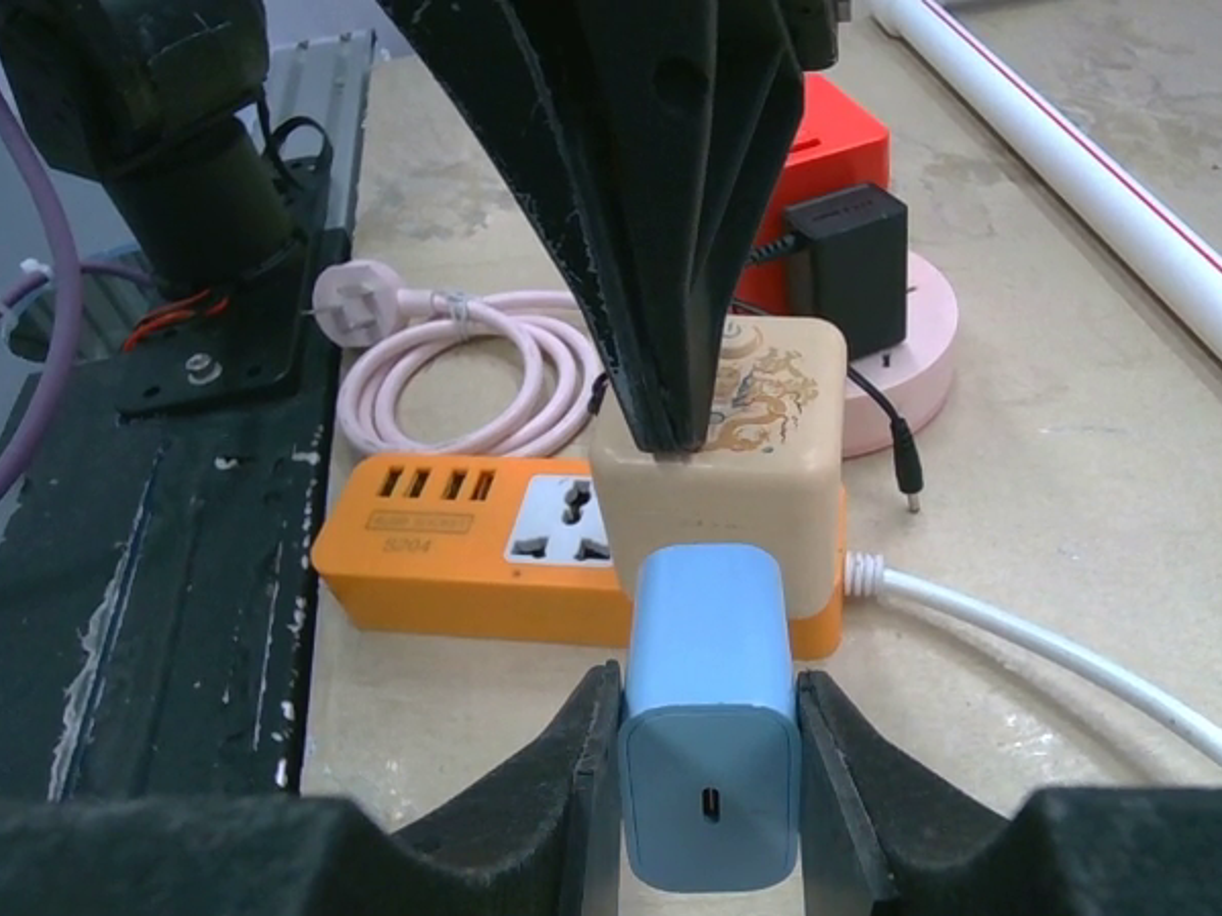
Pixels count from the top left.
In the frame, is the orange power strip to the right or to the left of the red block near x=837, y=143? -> Left
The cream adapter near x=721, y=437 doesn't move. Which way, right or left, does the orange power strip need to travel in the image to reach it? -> Right
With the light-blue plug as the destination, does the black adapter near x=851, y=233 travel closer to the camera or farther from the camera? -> Closer
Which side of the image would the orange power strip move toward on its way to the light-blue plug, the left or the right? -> Right
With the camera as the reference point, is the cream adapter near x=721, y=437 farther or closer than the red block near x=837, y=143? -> Closer
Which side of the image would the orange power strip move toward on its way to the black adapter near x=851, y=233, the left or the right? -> Right
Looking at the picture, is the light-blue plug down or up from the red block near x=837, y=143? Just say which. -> Down
